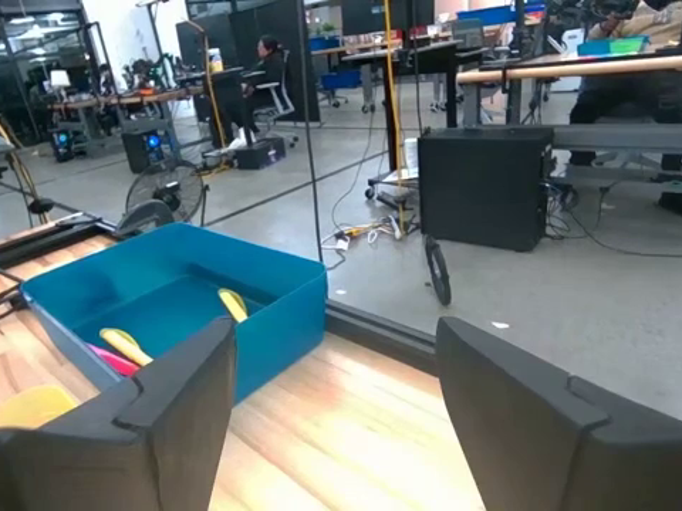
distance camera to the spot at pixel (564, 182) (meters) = 2.55
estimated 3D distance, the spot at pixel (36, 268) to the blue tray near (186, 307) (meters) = 0.31
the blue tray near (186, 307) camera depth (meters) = 0.49
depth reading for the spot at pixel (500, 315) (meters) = 1.96
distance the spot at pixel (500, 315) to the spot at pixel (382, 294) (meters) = 0.52
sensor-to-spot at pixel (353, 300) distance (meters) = 2.19
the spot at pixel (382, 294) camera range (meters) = 2.20
